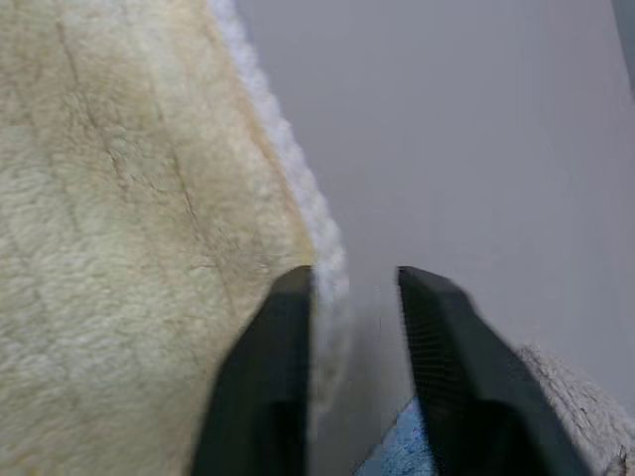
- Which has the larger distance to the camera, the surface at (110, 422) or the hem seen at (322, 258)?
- The hem seen at (322, 258).
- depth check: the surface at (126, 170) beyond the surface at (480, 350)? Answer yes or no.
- Yes.
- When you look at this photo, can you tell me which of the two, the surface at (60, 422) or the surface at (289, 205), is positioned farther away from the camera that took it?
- The surface at (289, 205).
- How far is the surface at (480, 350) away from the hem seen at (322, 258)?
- Roughly 46 mm.
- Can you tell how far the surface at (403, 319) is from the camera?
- Roughly 95 mm.
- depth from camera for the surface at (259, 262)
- Roughly 91 mm.
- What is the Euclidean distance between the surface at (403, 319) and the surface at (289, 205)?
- Roughly 39 mm.
